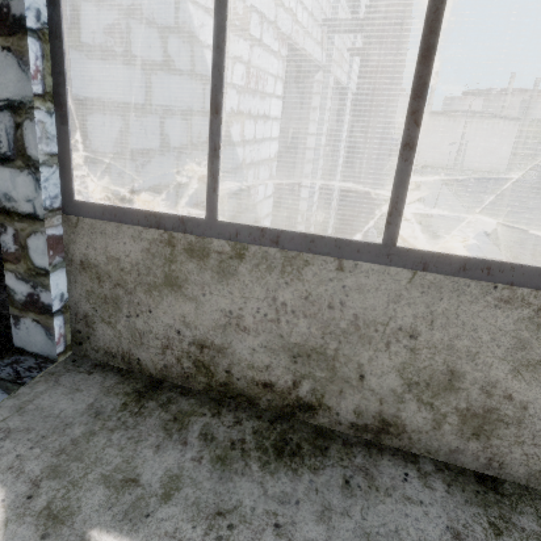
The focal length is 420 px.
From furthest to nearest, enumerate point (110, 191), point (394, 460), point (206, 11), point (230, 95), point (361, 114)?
point (361, 114) > point (230, 95) > point (206, 11) > point (110, 191) > point (394, 460)

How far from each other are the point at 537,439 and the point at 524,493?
22 centimetres

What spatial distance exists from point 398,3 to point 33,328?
24.3 ft

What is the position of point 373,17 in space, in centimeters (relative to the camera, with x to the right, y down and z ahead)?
(161, -407, 702)

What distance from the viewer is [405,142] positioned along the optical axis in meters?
1.50

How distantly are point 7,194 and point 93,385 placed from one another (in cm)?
102

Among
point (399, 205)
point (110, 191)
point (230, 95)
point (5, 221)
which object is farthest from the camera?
point (230, 95)

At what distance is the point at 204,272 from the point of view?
1855 mm

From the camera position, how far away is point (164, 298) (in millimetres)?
1954

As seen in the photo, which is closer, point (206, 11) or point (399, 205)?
point (399, 205)

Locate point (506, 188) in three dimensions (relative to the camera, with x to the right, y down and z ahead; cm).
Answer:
(1441, -510, 2816)

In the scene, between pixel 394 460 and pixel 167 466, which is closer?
pixel 167 466

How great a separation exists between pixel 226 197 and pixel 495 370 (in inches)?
120

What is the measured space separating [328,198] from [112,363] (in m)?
11.7

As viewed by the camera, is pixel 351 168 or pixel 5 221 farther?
pixel 351 168

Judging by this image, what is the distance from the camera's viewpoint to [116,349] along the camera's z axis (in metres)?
2.13

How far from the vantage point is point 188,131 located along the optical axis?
3.15m

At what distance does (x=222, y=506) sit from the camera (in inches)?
57.8

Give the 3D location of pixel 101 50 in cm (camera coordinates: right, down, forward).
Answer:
(-87, -112, 205)

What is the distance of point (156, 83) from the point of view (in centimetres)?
261

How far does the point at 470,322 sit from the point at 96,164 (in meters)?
1.90

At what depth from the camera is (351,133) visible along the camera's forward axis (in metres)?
7.77

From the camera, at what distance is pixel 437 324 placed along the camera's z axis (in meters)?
1.66
